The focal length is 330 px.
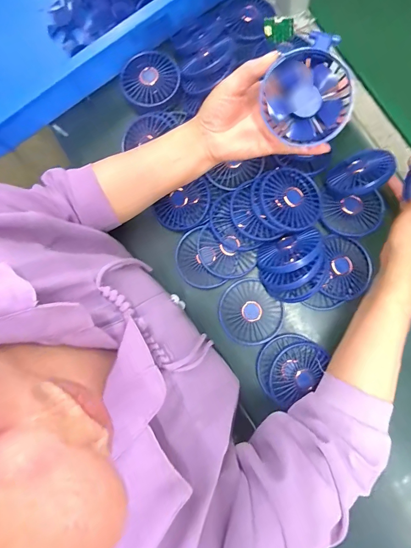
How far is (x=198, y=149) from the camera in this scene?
1.168ft

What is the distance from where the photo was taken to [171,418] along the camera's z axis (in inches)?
10.32

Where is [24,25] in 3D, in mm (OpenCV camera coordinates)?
(-302, -419, 529)

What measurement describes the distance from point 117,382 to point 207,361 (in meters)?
0.142

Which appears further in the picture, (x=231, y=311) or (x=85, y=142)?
(x=85, y=142)

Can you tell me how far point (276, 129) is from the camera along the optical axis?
32.9 centimetres

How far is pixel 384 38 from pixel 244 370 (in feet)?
2.098

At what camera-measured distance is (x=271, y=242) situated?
1.405ft

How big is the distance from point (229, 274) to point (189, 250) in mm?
71

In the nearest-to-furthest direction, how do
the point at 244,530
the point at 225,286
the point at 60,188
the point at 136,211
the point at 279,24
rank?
the point at 244,530
the point at 279,24
the point at 60,188
the point at 136,211
the point at 225,286

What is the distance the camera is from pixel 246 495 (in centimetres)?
26.4

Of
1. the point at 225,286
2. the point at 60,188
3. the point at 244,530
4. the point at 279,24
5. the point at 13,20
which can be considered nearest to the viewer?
the point at 244,530

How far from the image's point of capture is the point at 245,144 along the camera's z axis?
1.129ft

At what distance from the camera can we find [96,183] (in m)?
0.382

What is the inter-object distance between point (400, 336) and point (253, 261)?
19.5 centimetres

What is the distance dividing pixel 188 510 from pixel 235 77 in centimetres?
35.2

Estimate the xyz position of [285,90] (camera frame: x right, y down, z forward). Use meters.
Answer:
(0.082, -0.188, 0.304)

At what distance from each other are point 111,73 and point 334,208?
0.393 meters

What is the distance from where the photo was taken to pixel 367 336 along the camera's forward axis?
341mm

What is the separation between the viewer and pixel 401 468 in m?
0.450

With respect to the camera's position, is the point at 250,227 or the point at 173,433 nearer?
the point at 173,433

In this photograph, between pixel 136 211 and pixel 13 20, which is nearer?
pixel 136 211

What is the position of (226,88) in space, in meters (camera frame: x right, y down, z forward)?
(0.022, -0.191, 0.312)
